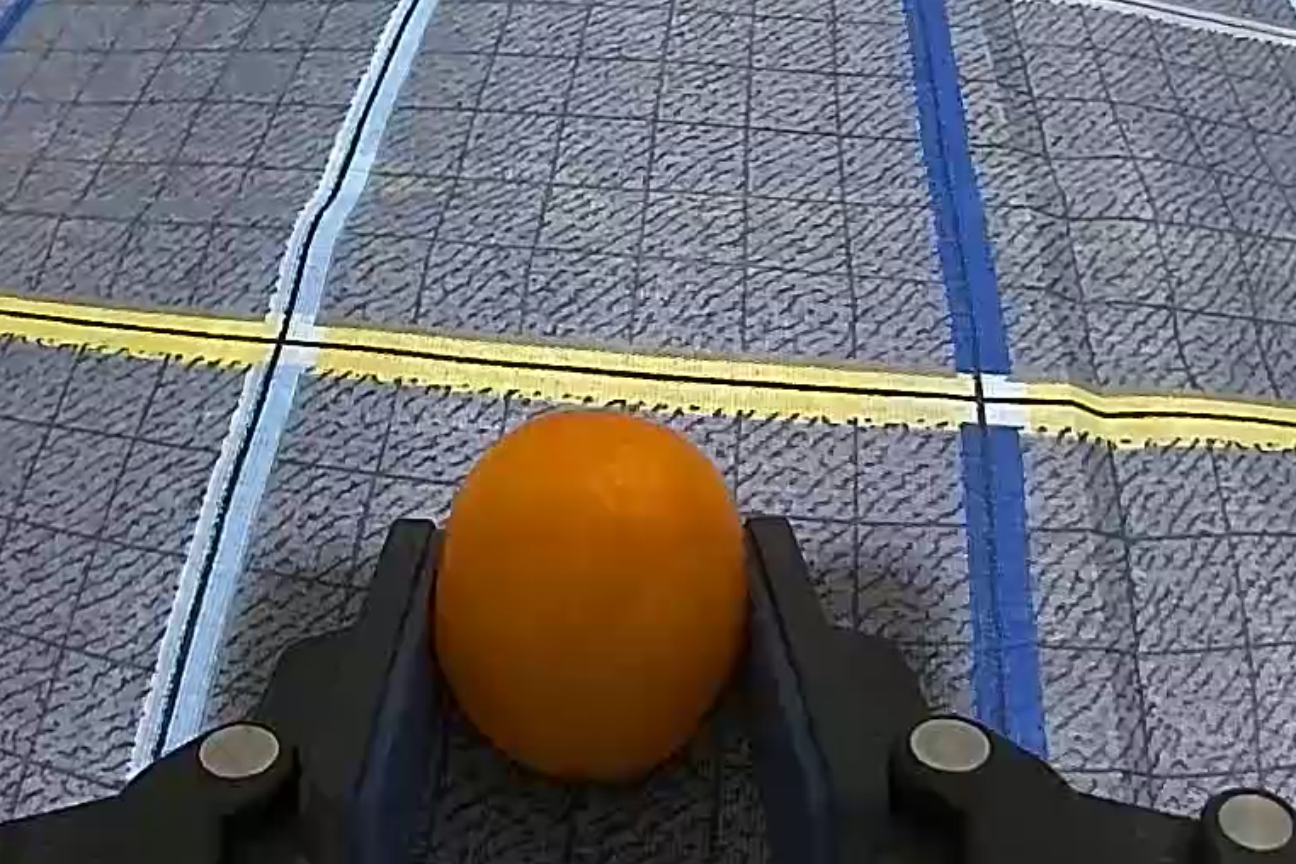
Operator: The orange: how wide? I need it in m. No need to be exact.
Robot: 0.03
